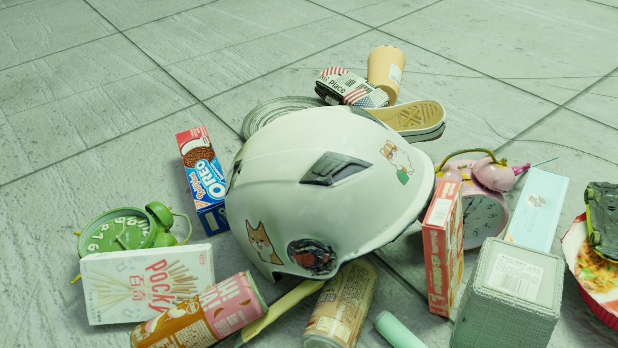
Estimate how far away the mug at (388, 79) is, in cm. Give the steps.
Edge pixels: (400, 49), (388, 105)
Real size ≈ 11.3 cm
Size in pixels = √((400 − 388)² + (105 − 49)²) = 57 px
Focal length ≈ 440 px
Depth = focal length × real size ÷ size in pixels = 440 × 11.3 ÷ 57 = 87.2 cm
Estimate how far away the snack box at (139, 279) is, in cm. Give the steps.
Edge pixels: (83, 290), (215, 278)
Real size ≈ 16.3 cm
Size in pixels = √((215 − 83)² + (290 − 278)²) = 133 px
Depth = focal length × real size ÷ size in pixels = 440 × 16.3 ÷ 133 = 53.9 cm
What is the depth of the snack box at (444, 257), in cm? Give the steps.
Edge pixels: (442, 179), (442, 316)
Real size ≈ 15.6 cm
Size in pixels = 316 − 179 = 137 px
Depth = focal length × real size ÷ size in pixels = 440 × 15.6 ÷ 137 = 50.1 cm
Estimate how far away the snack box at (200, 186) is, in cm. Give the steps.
Edge pixels: (191, 128), (221, 232)
Real size ≈ 17.2 cm
Size in pixels = √((221 − 191)² + (232 − 128)²) = 108 px
Depth = focal length × real size ÷ size in pixels = 440 × 17.2 ÷ 108 = 70.1 cm
